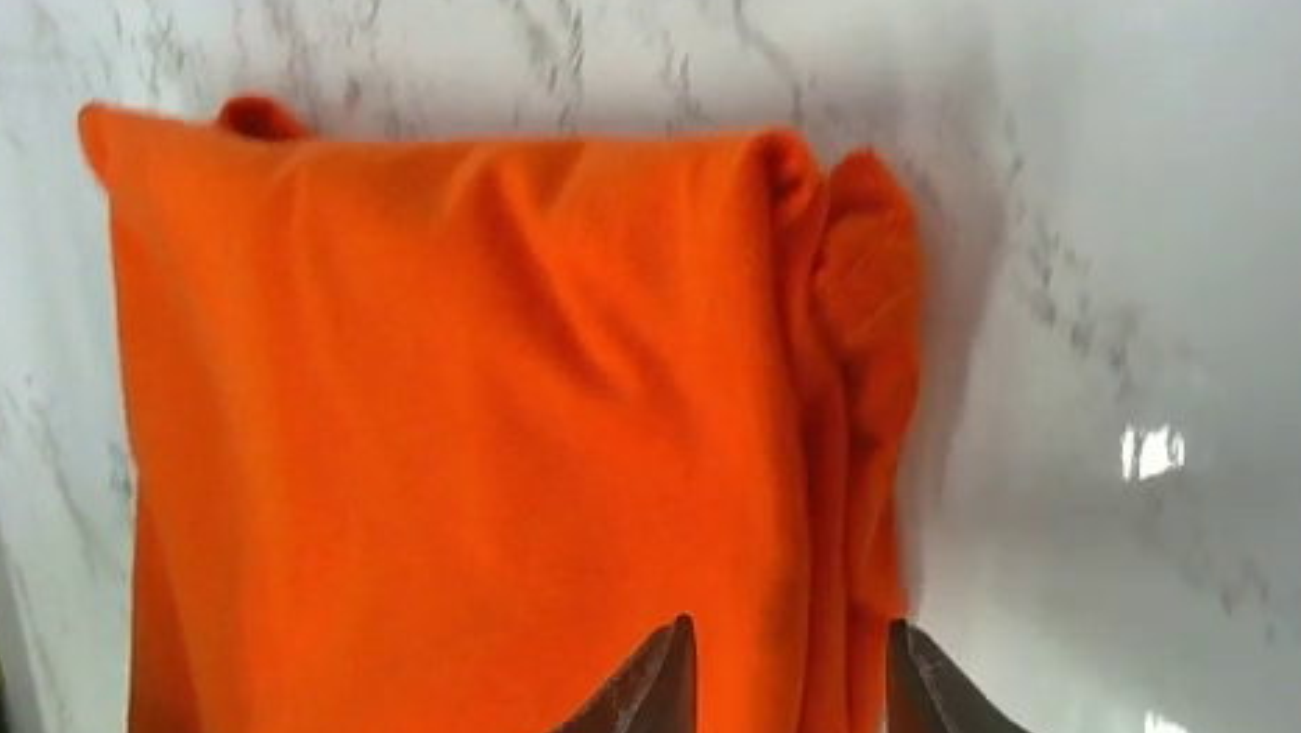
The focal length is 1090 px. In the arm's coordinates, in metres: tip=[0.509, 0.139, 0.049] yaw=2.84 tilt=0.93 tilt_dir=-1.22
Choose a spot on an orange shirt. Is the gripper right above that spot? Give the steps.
Orange shirt: at (483, 408)
Going straight down, the gripper lands at: (873, 620)
Offset right in the picture ≈ -0.066 m
Offset up in the picture ≈ 0.031 m
Picture right, in the arm's axes = (cos(yaw), sin(yaw)) = (cos(2.84), sin(2.84)) = (-0.955, 0.297)
Picture up, in the arm's axes = (-sin(yaw), cos(yaw)) = (-0.297, -0.955)
Move = offset right * picture right + offset up * picture up = -0.066 * (-0.955, 0.297) + 0.031 * (-0.297, -0.955) = (0.054, -0.049) m
Goal = tip + move = (0.509, 0.139) + (0.054, -0.049) = (0.563, 0.090) m
Distance to move = sqrt(0.054^2 + (-0.049)^2) = 0.073 m
Lined up (within 0.02 m)? 0.073 >= 0.02, so no
